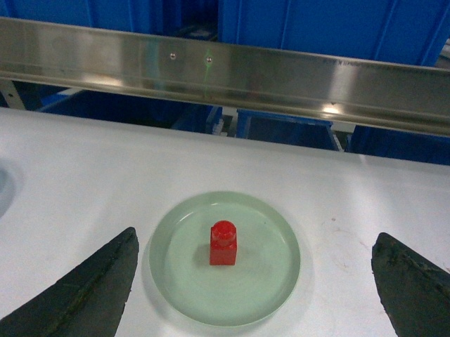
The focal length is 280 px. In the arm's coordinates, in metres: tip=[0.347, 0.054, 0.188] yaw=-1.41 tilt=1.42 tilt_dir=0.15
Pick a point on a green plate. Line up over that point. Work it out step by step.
Green plate: at (240, 294)
Spot straight below the gripper: below the image
Gap right in the image: about 0.015 m
Gap up in the image: about 0.097 m
Image right, in the arm's axes = (cos(yaw), sin(yaw)) = (cos(-1.41), sin(-1.41)) = (0.160, -0.987)
Image up, in the arm's axes = (-sin(yaw), cos(yaw)) = (0.987, 0.160)
Move = gap right * image right + gap up * image up = 0.015 * (0.160, -0.987) + 0.097 * (0.987, 0.160) = (0.098, 0.001) m
New position = tip + move = (0.347, 0.054) + (0.098, 0.001) = (0.445, 0.055) m
Length of the move = sqrt(0.098^2 + 0.001^2) = 0.098 m
Already lined up (within 0.02 m)? 0.098 >= 0.02, so no
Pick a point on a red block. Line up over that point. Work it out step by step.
Red block: at (223, 238)
Spot straight below the gripper: below the image
Gap right in the image: about -0.008 m
Gap up in the image: about 0.132 m
Image right, in the arm's axes = (cos(yaw), sin(yaw)) = (cos(-1.41), sin(-1.41)) = (0.160, -0.987)
Image up, in the arm's axes = (-sin(yaw), cos(yaw)) = (0.987, 0.160)
Move = gap right * image right + gap up * image up = -0.008 * (0.160, -0.987) + 0.132 * (0.987, 0.160) = (0.129, 0.029) m
New position = tip + move = (0.347, 0.054) + (0.129, 0.029) = (0.476, 0.083) m
Length of the move = sqrt(0.129^2 + 0.029^2) = 0.132 m
Already lined up (within 0.02 m)? 0.132 >= 0.02, so no
